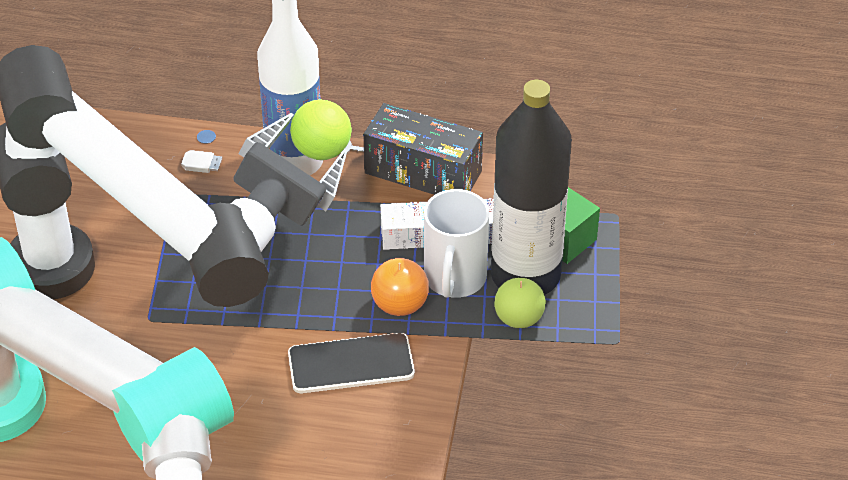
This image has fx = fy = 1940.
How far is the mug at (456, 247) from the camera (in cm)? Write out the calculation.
Physical size ≈ 13.4 cm
Opposite edges: (456, 189), (456, 297)
Size in the image = 297 - 189 = 108 px
Depth = focal length * physical size / size in the image = 1940 * 13.4 / 108 = 240.7 cm
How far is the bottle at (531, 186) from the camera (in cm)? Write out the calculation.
Physical size ≈ 8.6 cm
Opposite edges: (494, 183), (567, 189)
Size in the image = sqrt((567 - 494)^2 + (189 - 183)^2) = 73 px
Depth = focal length * physical size / size in the image = 1940 * 8.6 / 73 = 228.5 cm
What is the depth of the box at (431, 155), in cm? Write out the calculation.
Physical size ≈ 16.1 cm
Opposite edges: (363, 135), (481, 170)
Size in the image = sqrt((481 - 363)^2 + (170 - 135)^2) = 123 px
Depth = focal length * physical size / size in the image = 1940 * 16.1 / 123 = 253.9 cm
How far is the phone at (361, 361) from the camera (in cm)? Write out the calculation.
Physical size ≈ 14.5 cm
Opposite edges: (291, 370), (411, 355)
Size in the image = sqrt((411 - 291)^2 + (370 - 355)^2) = 121 px
Depth = focal length * physical size / size in the image = 1940 * 14.5 / 121 = 232.5 cm
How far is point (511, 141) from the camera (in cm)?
222.4
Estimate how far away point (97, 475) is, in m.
2.210
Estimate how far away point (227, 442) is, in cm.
224.2
